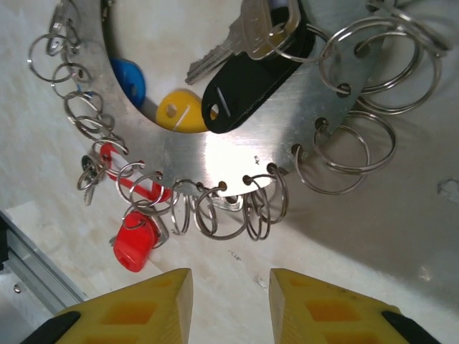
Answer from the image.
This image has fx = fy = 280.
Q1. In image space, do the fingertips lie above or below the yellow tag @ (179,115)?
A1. below

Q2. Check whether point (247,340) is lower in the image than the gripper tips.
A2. yes

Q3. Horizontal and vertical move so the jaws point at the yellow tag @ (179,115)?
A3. left by 2.1 cm, up by 4.4 cm

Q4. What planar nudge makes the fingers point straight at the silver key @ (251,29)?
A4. right by 0.7 cm, up by 7.5 cm

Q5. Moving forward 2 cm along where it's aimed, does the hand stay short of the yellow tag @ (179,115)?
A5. yes

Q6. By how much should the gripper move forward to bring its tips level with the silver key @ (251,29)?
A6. ~3.3 cm

